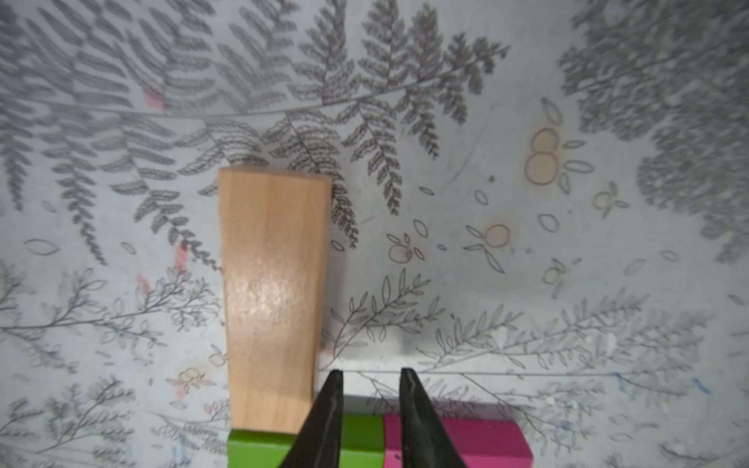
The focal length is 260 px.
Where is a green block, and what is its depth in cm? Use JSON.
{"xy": [253, 449], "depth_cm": 10.0}
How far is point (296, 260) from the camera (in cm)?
7.7
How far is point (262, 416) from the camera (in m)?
0.095
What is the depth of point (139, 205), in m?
0.087
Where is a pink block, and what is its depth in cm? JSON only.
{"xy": [490, 442], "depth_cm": 10.8}
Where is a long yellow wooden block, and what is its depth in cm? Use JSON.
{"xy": [274, 205], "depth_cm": 7.2}
